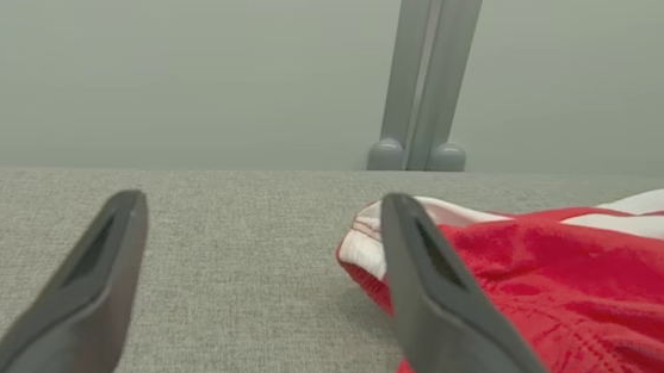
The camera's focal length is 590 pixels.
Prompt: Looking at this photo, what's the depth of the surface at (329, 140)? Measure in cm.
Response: 66.3 cm.

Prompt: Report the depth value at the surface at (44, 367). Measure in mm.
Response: 64 mm.

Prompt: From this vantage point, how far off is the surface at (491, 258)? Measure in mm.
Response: 213 mm.

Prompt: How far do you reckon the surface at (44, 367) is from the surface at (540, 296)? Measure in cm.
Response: 16.8 cm.

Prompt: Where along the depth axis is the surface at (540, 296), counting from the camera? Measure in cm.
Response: 19.9 cm.

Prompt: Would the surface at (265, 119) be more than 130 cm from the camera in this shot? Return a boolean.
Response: False

